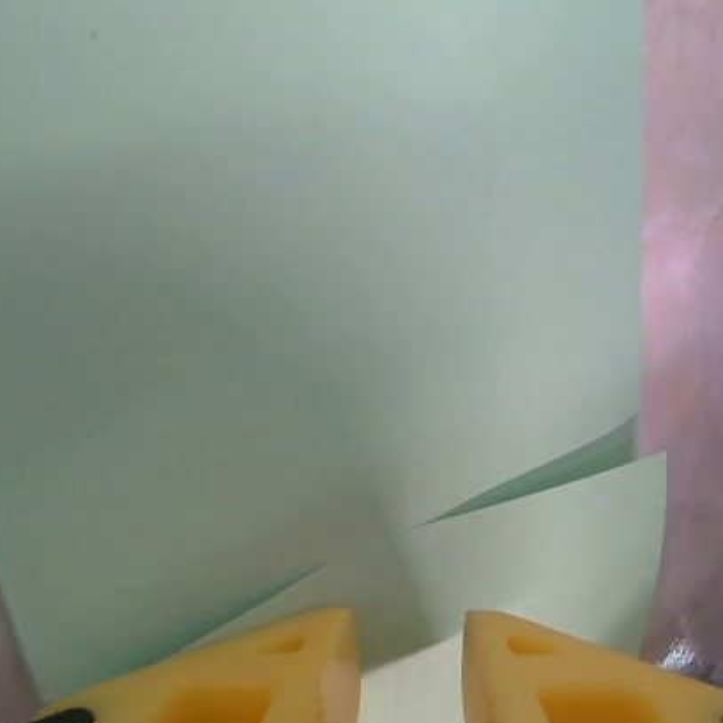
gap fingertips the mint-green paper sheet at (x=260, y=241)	56 mm
